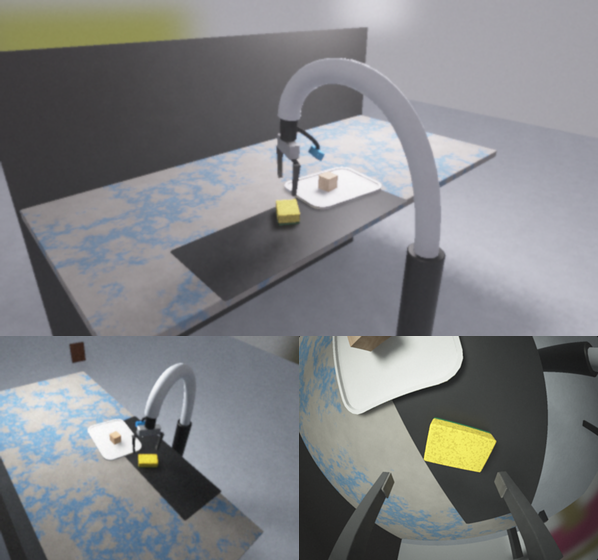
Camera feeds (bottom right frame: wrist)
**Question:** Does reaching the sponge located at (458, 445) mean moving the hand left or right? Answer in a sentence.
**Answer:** With respect to the fingers, the sponge located at (458, 445) is located on the right.

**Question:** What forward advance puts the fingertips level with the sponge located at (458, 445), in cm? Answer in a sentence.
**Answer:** The sponge located at (458, 445) lies ahead of the gripper tips, along the gripper axis, by 5.6 centimetres.

